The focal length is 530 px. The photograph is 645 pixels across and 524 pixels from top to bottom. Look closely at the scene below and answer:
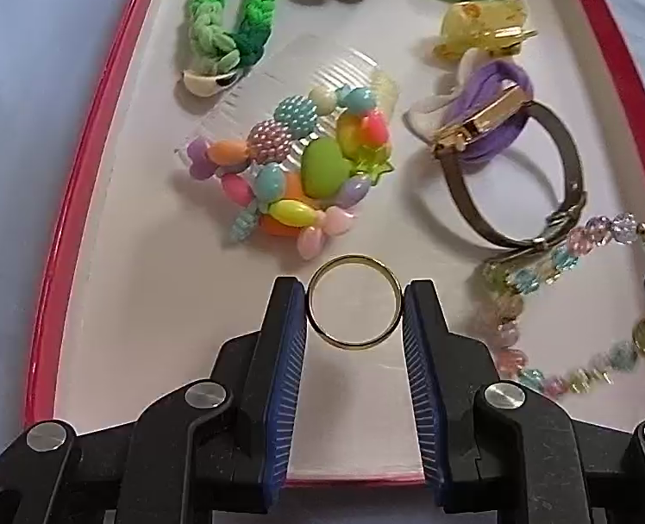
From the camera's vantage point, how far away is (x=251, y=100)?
178mm

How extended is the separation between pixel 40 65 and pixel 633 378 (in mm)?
245

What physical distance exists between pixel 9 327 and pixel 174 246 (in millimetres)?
56

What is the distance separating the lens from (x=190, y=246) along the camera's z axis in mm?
155

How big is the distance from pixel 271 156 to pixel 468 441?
9.9 centimetres

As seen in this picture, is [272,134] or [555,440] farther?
[272,134]

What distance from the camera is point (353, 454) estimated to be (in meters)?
0.146

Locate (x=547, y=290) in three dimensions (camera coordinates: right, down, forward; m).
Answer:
(0.079, 0.012, 0.177)

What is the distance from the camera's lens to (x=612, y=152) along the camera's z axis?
20.9 cm

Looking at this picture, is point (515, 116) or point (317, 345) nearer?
point (317, 345)

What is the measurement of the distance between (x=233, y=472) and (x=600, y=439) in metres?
0.056

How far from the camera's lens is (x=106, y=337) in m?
0.141

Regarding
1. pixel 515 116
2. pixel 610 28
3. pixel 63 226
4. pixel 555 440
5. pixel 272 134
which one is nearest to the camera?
pixel 555 440

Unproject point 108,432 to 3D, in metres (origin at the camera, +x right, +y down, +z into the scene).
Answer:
(-0.035, 0.029, 0.079)

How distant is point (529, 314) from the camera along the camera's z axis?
172 mm

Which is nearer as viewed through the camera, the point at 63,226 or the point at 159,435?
the point at 159,435

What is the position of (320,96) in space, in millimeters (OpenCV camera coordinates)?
(-1, -51, 161)

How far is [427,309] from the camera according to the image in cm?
10.8

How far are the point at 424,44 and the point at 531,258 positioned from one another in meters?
0.102

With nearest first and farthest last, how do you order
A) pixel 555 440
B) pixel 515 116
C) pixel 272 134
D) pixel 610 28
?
pixel 555 440
pixel 272 134
pixel 515 116
pixel 610 28

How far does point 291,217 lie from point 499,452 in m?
0.093

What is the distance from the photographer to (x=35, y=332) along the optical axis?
0.366 ft

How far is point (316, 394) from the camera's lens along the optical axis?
0.491 ft
